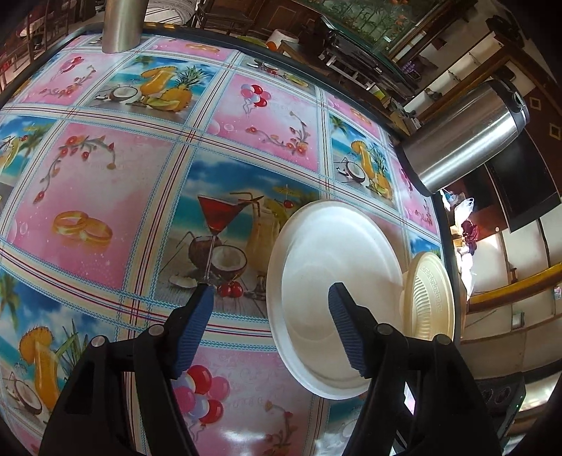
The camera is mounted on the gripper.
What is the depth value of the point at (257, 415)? Around 0.111 meters.
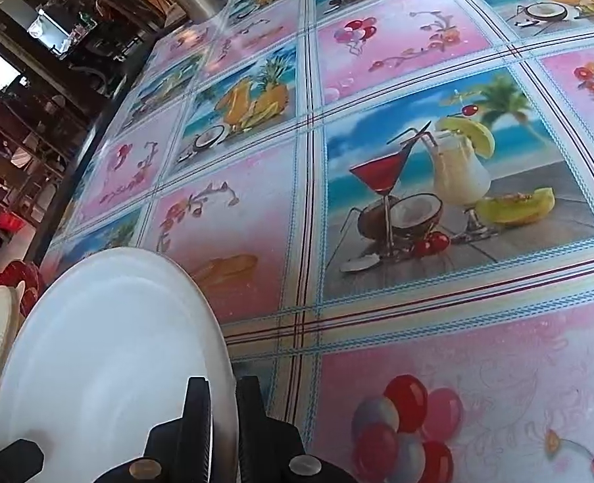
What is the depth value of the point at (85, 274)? Around 0.160 meters.
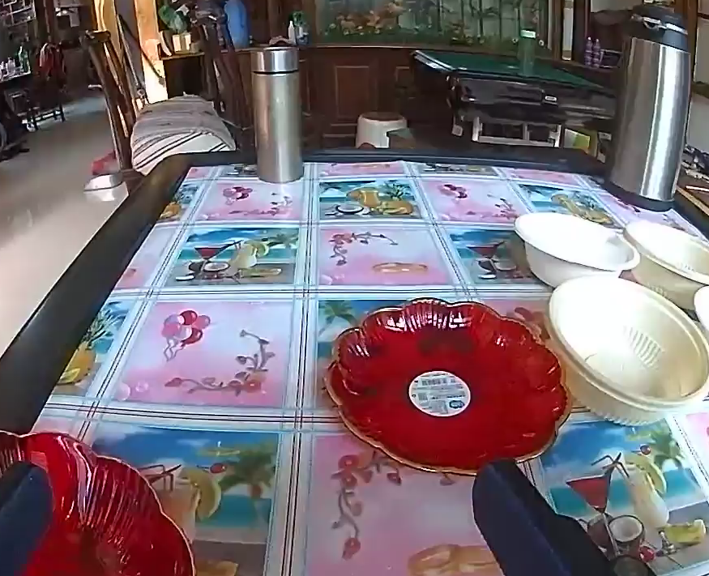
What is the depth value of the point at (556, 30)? Around 3.217 meters.
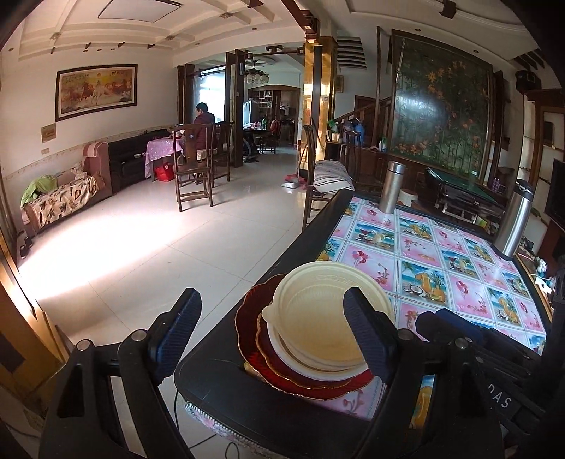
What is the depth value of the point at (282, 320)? Around 0.211 meters.
